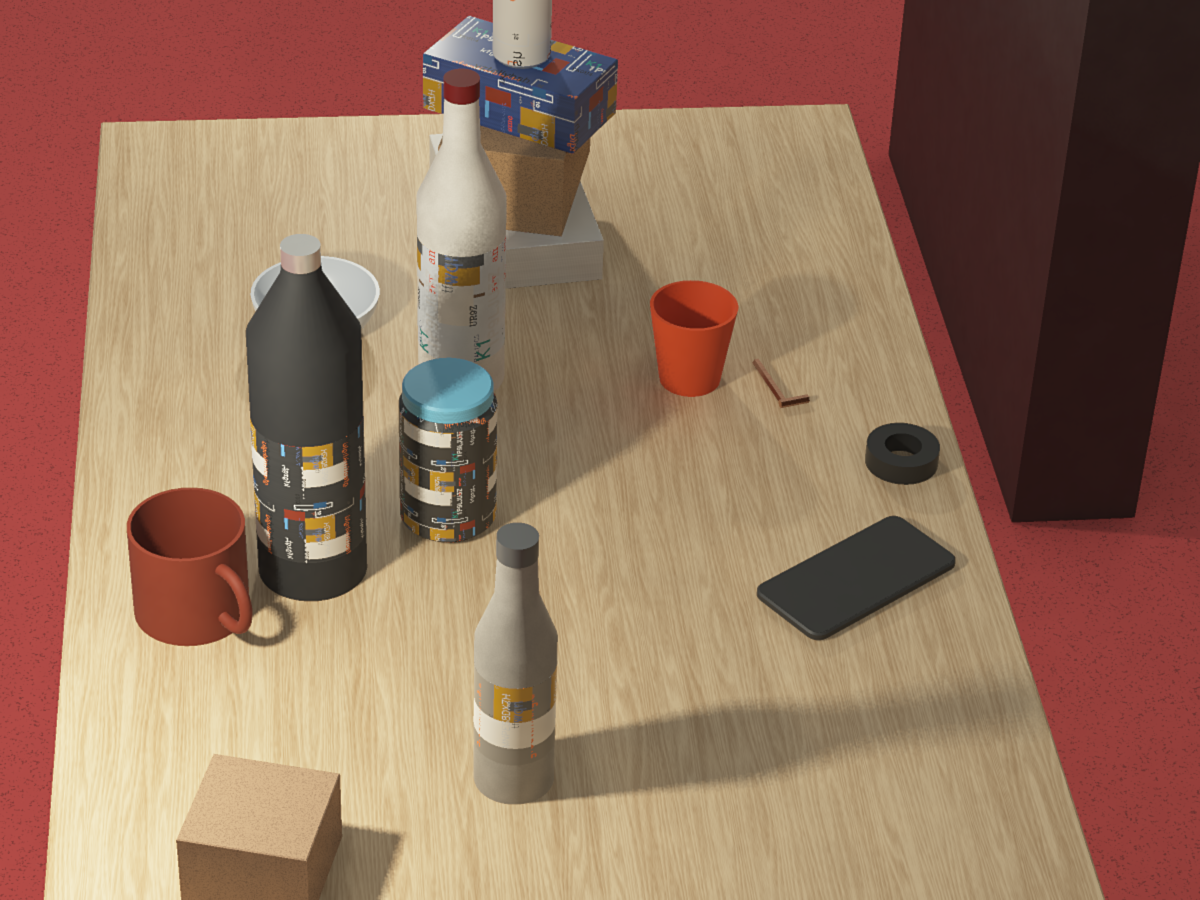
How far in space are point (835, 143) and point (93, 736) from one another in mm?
1076

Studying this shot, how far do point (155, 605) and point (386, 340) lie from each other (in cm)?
44.3

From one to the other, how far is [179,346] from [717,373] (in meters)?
0.48

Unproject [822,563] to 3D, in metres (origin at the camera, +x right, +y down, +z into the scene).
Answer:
(0.181, 0.092, 2.350)

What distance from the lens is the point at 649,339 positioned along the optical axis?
8.556 ft

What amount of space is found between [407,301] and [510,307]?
0.09 meters

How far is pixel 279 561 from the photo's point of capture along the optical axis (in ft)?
7.51

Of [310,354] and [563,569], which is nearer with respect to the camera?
[310,354]

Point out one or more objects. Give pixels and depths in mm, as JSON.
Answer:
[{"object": "bottle", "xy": [515, 677], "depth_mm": 2055}, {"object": "hex key", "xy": [777, 391], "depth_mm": 2539}]

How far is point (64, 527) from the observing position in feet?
11.75

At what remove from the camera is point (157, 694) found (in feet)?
7.26

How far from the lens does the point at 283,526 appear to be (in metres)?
2.26

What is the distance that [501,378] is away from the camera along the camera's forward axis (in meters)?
2.54

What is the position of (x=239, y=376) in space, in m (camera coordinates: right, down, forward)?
(-0.317, -0.065, 2.544)

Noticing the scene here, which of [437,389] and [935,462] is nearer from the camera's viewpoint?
[437,389]

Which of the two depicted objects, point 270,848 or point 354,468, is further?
point 354,468

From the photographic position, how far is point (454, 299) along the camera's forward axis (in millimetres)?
2462

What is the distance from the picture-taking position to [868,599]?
7.599 ft
